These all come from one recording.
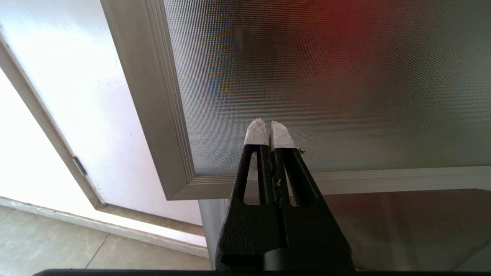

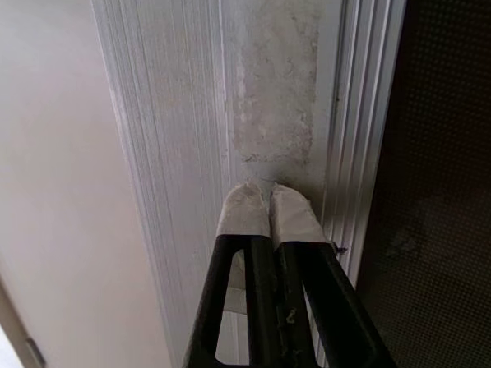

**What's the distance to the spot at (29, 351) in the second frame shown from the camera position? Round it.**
109 centimetres.

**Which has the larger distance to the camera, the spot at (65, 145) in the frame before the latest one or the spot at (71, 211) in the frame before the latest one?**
The spot at (71, 211) in the frame before the latest one.

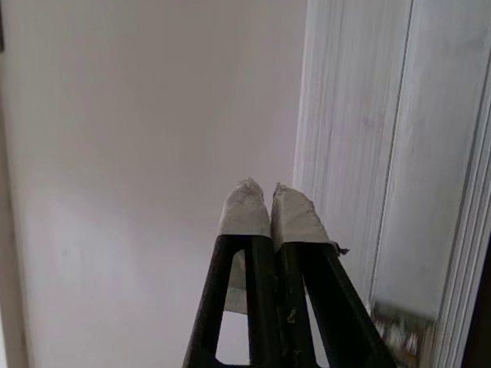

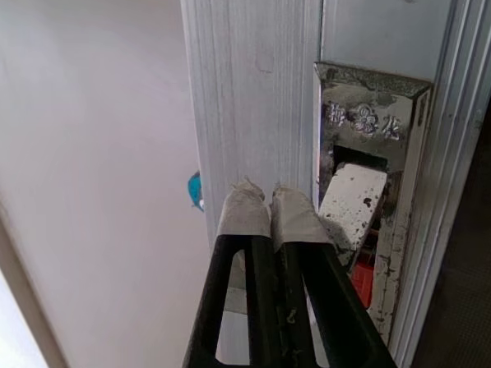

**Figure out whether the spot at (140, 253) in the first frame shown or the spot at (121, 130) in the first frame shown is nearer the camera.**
The spot at (121, 130) in the first frame shown.

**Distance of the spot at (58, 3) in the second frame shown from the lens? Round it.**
43 centimetres.

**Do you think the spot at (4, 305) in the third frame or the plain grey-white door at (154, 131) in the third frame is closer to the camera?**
The plain grey-white door at (154, 131) in the third frame.

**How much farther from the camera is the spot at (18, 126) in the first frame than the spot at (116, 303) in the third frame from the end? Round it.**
16 centimetres.

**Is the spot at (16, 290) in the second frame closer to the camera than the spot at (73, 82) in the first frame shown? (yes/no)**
No.

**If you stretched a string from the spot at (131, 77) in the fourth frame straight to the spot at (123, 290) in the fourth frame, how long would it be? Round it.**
37 centimetres.

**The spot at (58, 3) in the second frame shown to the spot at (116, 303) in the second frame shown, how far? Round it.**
43 centimetres.

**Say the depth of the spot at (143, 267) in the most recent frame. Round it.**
68 centimetres.

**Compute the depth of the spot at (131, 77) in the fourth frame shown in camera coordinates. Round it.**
48 centimetres.

